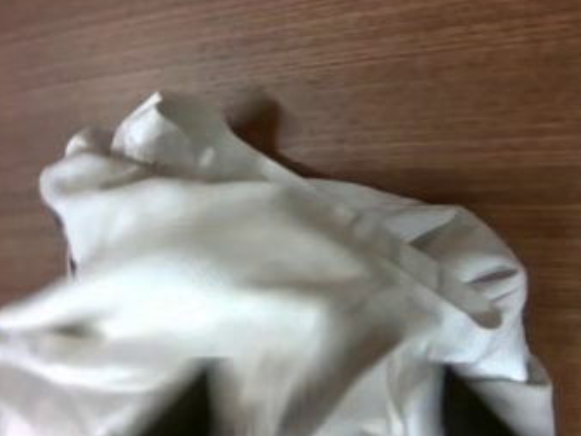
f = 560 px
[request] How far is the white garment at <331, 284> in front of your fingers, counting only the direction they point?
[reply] That'd be 7.8 cm.
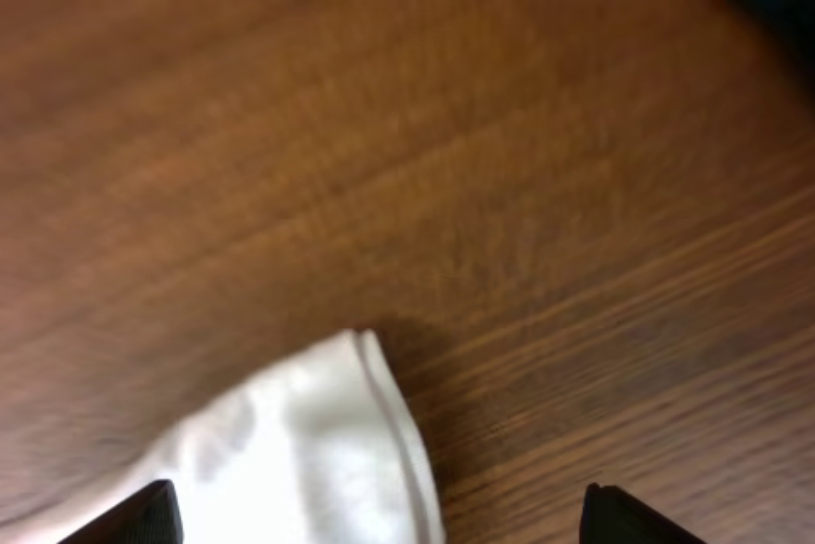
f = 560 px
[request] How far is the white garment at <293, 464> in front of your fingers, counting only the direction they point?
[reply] That'd be 2.6 cm.
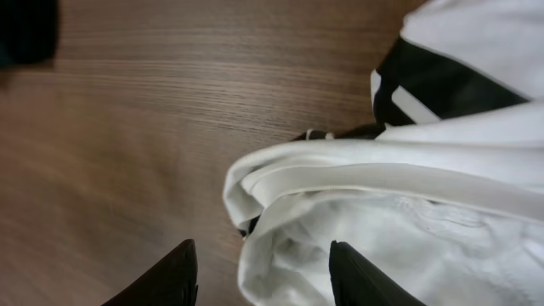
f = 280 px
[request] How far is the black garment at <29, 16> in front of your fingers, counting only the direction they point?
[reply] That'd be 22.1 cm.
